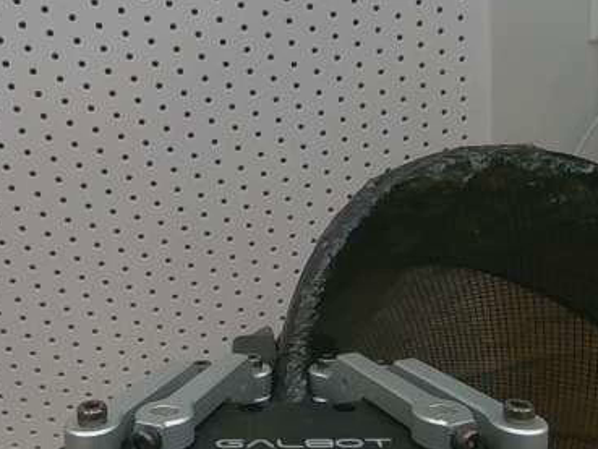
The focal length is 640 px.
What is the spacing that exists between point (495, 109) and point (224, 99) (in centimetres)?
78.3

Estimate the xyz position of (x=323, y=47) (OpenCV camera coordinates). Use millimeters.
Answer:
(18, -134, 484)

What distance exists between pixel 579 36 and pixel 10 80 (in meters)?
1.003

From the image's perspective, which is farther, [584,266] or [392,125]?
[392,125]

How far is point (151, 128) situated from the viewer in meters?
0.469

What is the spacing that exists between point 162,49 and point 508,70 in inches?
32.30

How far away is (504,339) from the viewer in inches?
11.68

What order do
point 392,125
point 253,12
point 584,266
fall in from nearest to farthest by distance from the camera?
point 584,266, point 253,12, point 392,125

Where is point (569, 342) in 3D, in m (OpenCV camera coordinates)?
(0.120, 0.053, 0.297)

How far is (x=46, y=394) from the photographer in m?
0.515

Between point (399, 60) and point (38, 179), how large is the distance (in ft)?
0.954

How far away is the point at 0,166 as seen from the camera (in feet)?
1.471

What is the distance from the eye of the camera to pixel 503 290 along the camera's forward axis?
0.967ft

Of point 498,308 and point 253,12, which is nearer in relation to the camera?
point 498,308

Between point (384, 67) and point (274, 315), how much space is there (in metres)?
0.223

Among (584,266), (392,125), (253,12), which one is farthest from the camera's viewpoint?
(392,125)

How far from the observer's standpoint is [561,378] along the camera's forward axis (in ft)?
0.975

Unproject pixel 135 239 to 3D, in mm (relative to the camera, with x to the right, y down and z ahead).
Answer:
(-128, 11, 493)

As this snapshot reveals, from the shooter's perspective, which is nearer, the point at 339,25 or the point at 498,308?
the point at 498,308

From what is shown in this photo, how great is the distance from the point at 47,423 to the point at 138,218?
0.633 ft

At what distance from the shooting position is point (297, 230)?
1.732ft

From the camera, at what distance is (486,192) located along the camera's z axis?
26.7 centimetres

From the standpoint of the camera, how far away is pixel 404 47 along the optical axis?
19.72 inches
